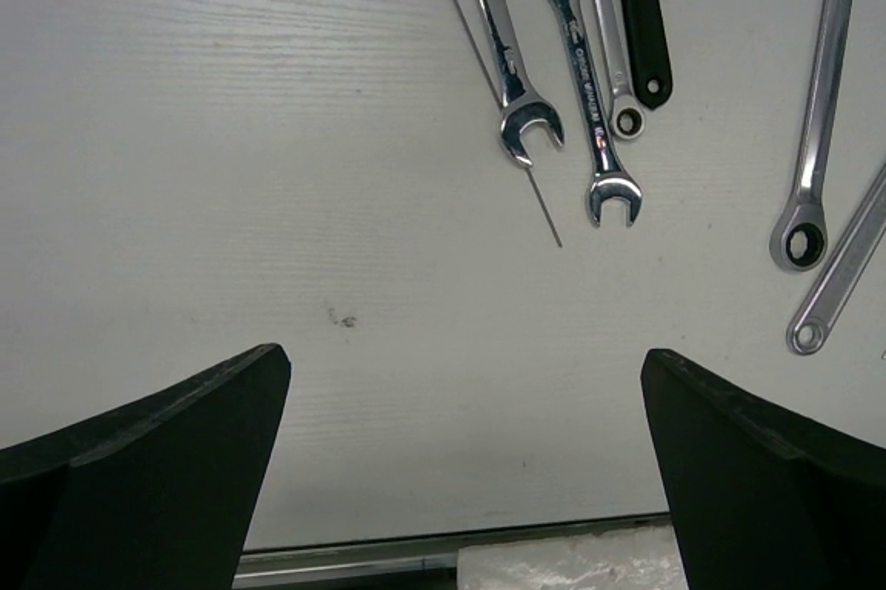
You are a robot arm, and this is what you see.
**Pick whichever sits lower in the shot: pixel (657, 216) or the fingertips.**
the fingertips

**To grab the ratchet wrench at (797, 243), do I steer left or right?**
right

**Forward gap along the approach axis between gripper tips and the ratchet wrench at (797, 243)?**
19.4 cm

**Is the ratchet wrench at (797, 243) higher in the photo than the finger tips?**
yes

